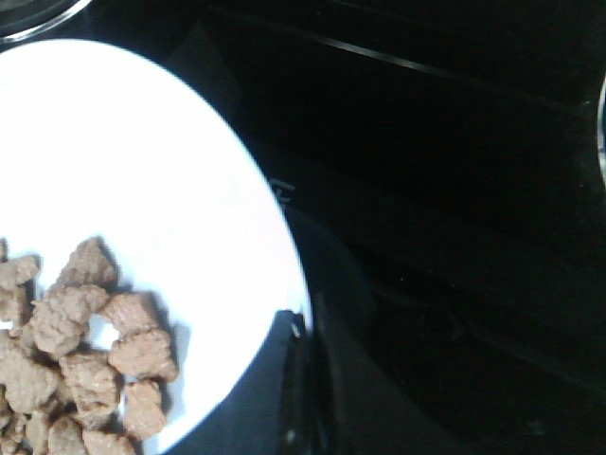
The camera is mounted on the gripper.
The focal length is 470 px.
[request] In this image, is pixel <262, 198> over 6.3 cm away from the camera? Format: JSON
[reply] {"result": true}
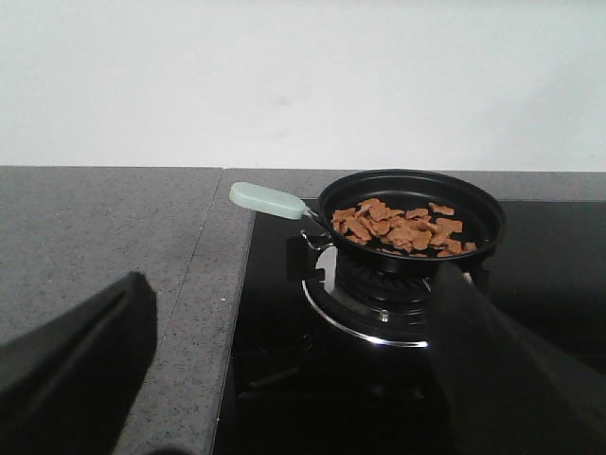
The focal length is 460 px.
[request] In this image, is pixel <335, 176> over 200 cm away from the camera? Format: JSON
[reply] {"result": false}
